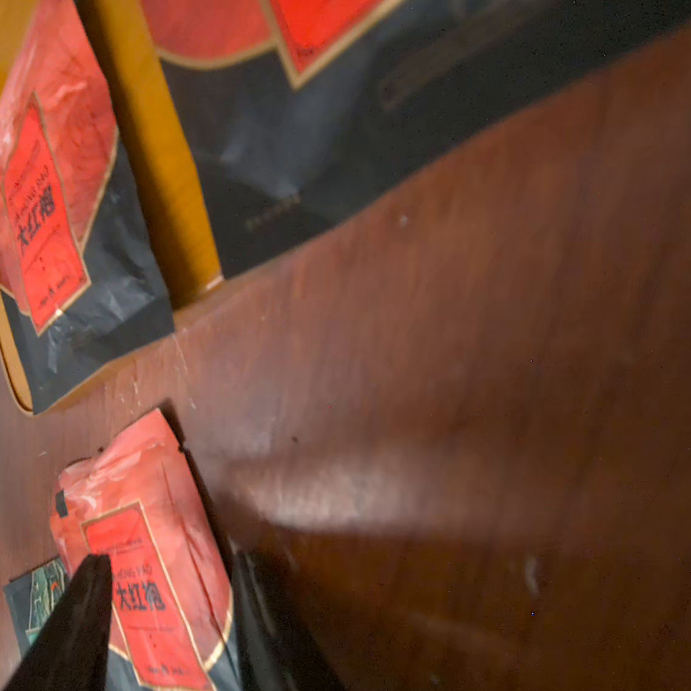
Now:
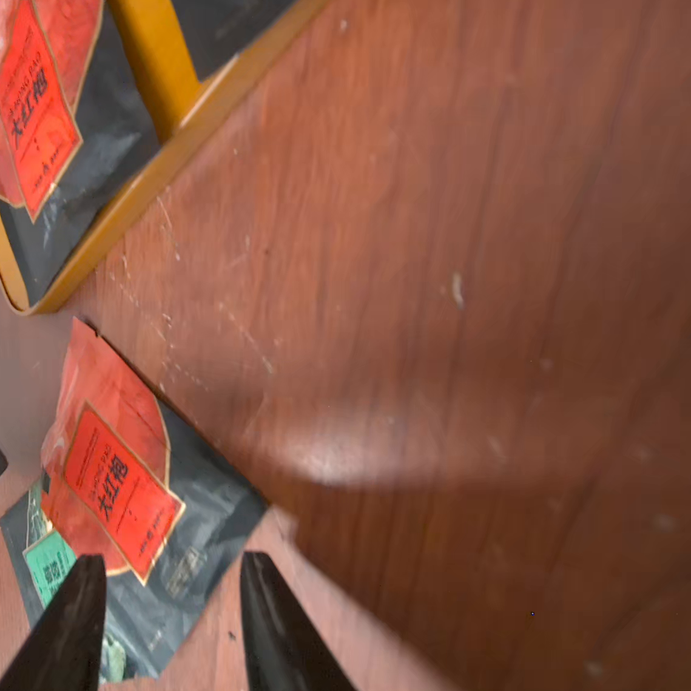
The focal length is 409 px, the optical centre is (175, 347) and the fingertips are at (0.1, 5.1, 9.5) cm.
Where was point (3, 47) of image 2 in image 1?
[11, 144]
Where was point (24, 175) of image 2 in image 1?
[30, 286]
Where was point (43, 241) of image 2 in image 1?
[49, 358]
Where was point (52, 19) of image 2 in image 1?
[60, 141]
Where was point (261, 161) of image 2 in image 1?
[293, 339]
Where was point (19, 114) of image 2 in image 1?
[25, 222]
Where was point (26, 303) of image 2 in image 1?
[31, 405]
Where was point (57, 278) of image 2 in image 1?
[62, 396]
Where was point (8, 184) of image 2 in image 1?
[14, 283]
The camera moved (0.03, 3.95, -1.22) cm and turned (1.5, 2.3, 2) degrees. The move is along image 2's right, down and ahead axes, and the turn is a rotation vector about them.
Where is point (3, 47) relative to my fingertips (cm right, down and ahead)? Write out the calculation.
Same point in image 1: (11, 144)
Lens distortion: small
Corrected for the turn = (11, 144) rotated by (-1.5, -2.3, -2) degrees = (-13, 160)
Shift in y = 160 − 47 = 113 px
Pixels from centre = 160 − 347 = -187 px
Depth = (focal length × move down − pixels from centre × move ahead) ÷ shift = (409 × 3.95 − (-187) × (-1.22)) ÷ 113 = (1615.55 − 228.14) ÷ 113 = 1387.41 ÷ 113 = 12.3 cm
Right of the camera ≈ -5.2 cm
Down from the camera ≈ -8.4 cm
From the fingertips = (right, down, depth) − fingertips = (-5.2, -8.4, 12.3) − (0.1, 5.1, 9.5) = (-5.3, -13.5, 2.8) cm
Between the fingers? no
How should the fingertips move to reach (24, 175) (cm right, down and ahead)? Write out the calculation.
Same point in image 1: (30, 286)
Lens distortion: small
Corrected for the turn = (30, 286) rotated by (-1.5, -2.3, -2) degrees = (10, 301)
Shift in y = 301 − 175 = 126 px
Pixels from centre = 301 − 347 = -46 px
Depth = (focal length × move down − pixels from centre × move ahead) ÷ shift = (409 × 3.95 − (-46) × (-1.22)) ÷ 126 = (1615.55 − 56.12) ÷ 126 = 1559.43 ÷ 126 = 12.4 cm
Right of the camera ≈ -4.6 cm
Down from the camera ≈ -4.9 cm
From the fingertips = (right, down, depth) − fingertips = (-4.6, -4.9, 12.4) − (0.1, 5.1, 9.5) = (-4.7, -10.0, 2.9) cm
Between the fingers? no
